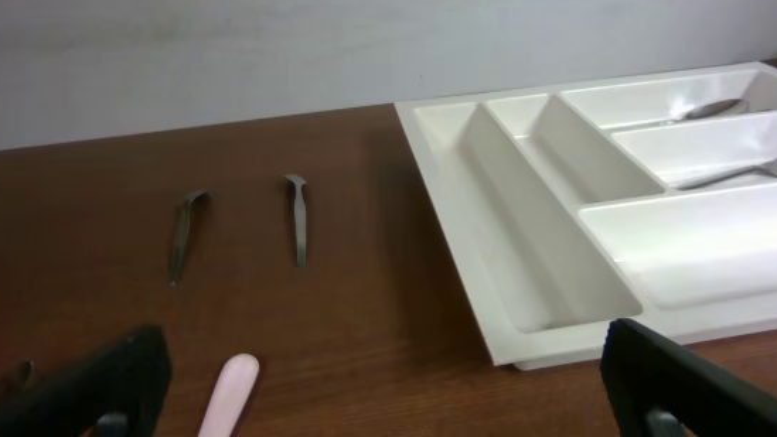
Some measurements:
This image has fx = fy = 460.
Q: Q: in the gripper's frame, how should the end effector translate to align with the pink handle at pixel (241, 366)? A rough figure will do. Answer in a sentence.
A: Aligning the claw with the pink handle at pixel (241, 366) in the gripper's own frame takes 90 millimetres to the left and 150 millimetres down.
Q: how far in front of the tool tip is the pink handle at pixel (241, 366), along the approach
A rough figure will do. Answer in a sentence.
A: Counting only the direction the gripper points, the pink handle at pixel (241, 366) is ahead of the jaw tips by 130 millimetres.
